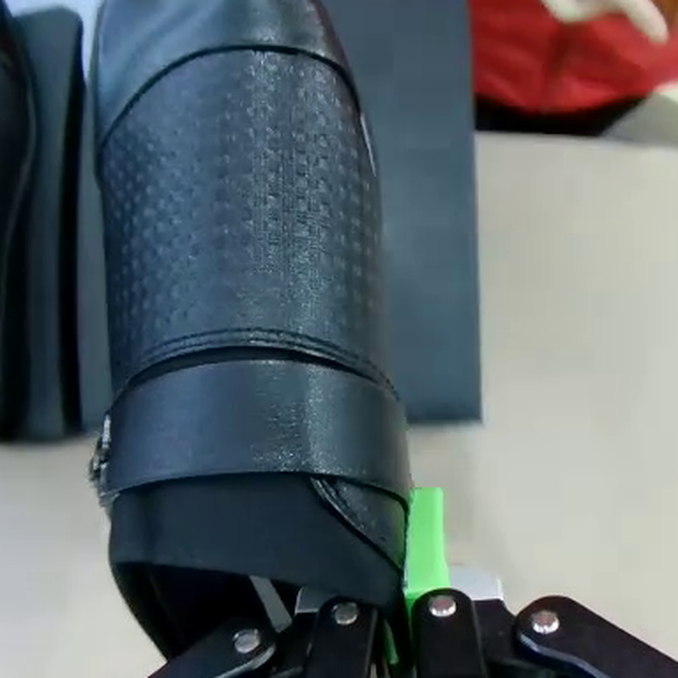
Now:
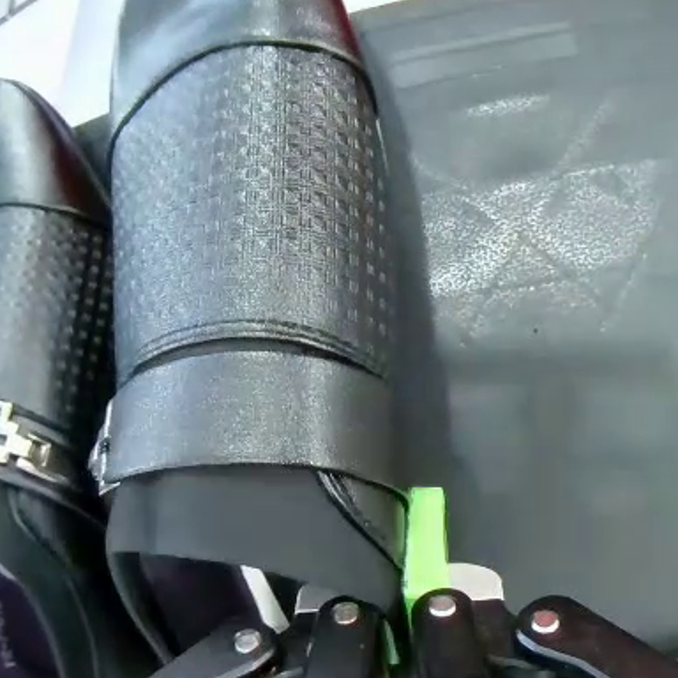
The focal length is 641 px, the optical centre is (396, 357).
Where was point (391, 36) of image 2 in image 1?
out of view
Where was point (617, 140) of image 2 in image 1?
hidden
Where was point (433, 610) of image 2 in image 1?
on the gripper
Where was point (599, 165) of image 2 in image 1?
hidden
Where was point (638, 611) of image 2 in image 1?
hidden
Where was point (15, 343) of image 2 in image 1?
out of view
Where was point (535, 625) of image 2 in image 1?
on the gripper
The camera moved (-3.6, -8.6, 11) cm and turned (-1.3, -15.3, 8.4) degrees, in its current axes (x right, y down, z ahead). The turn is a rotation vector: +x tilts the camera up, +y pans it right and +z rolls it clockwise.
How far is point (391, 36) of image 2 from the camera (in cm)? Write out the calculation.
Match in image 1: out of view, so can't triangulate
Estimated depth ≈ 20.8 cm
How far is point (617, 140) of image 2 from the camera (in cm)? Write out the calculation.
Match in image 1: hidden, so can't triangulate
Estimated depth ≈ 19.6 cm
